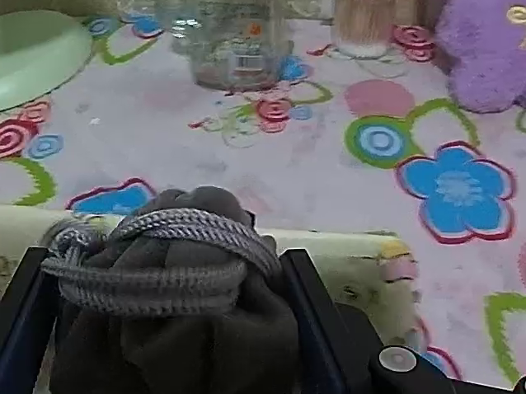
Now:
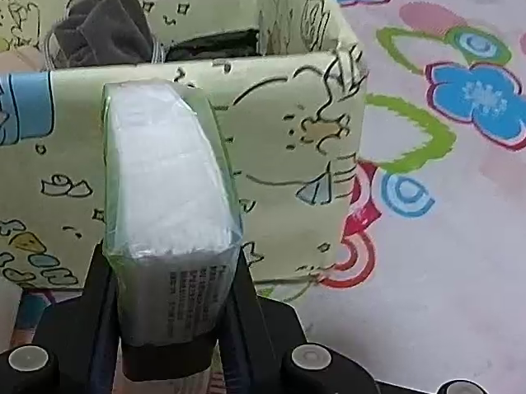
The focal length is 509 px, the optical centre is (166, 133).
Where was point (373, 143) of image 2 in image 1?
out of view
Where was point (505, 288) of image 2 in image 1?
out of view
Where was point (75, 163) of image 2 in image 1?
out of view
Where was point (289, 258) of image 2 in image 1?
out of view
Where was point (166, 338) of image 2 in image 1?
on the gripper
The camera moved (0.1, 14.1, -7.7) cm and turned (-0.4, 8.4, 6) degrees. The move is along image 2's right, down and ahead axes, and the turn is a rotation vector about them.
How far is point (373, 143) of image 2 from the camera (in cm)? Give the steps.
Same point in image 1: out of view, so can't triangulate
Estimated depth ~ 23.8 cm
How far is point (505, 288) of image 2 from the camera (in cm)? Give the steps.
Same point in image 1: out of view, so can't triangulate
Estimated depth ~ 16.3 cm
